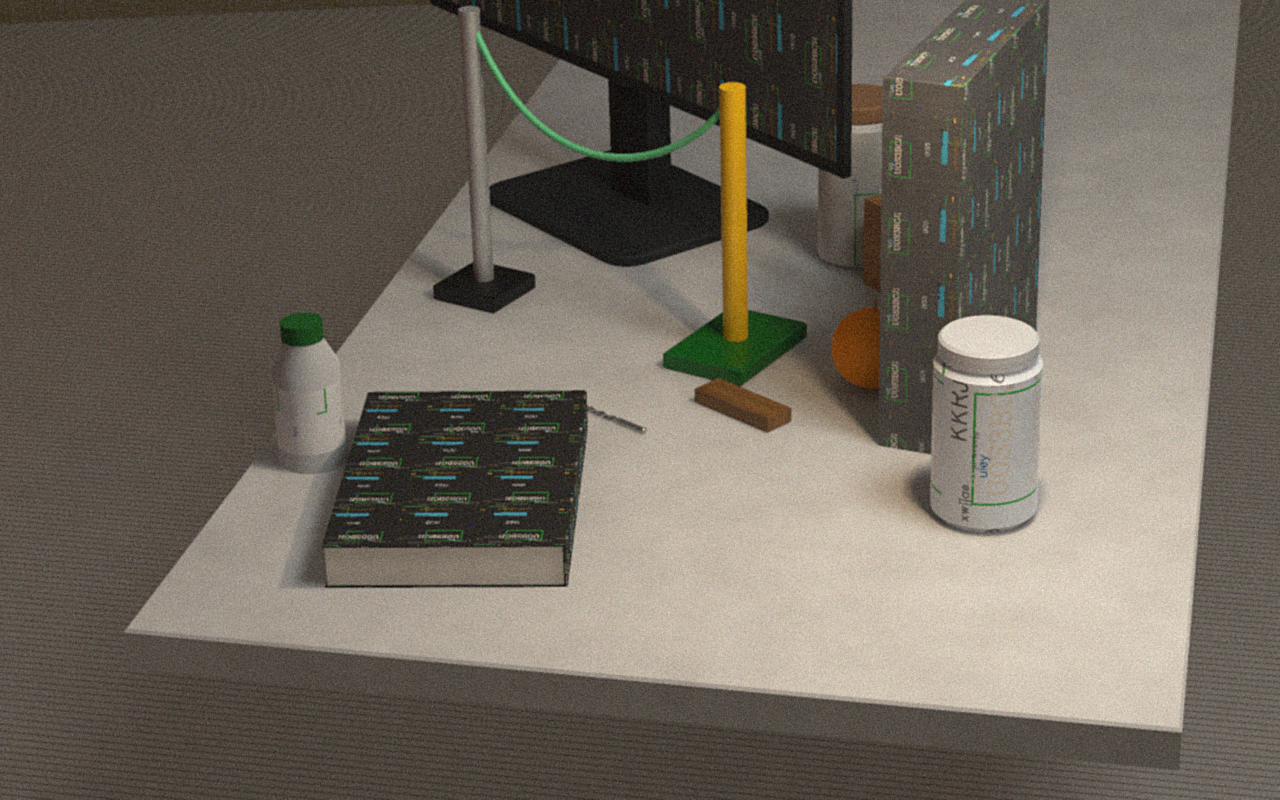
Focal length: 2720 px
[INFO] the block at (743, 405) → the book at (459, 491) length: 0.25 m.
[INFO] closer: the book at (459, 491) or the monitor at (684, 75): The book.
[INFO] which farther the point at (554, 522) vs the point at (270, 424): The point at (270, 424).
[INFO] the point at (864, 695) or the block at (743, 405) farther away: The block at (743, 405).
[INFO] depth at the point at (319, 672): 1.72 m.
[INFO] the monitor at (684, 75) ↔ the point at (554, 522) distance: 0.57 m.
